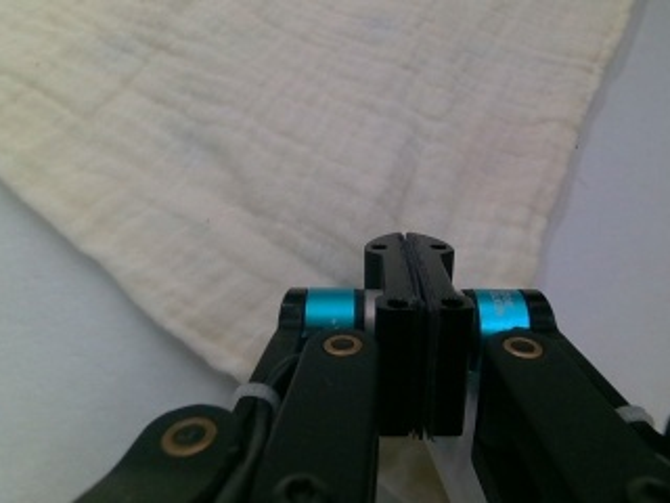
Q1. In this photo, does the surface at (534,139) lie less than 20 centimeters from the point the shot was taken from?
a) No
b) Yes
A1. b) Yes

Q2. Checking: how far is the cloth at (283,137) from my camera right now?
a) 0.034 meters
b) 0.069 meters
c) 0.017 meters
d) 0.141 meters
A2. d) 0.141 meters

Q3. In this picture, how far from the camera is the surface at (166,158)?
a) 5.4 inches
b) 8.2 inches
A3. a) 5.4 inches

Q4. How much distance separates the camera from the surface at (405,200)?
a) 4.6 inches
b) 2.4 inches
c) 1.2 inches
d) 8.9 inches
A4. a) 4.6 inches

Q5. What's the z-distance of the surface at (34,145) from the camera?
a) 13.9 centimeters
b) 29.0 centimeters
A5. a) 13.9 centimeters

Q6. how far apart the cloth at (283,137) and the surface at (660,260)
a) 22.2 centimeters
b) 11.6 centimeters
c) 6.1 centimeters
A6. b) 11.6 centimeters

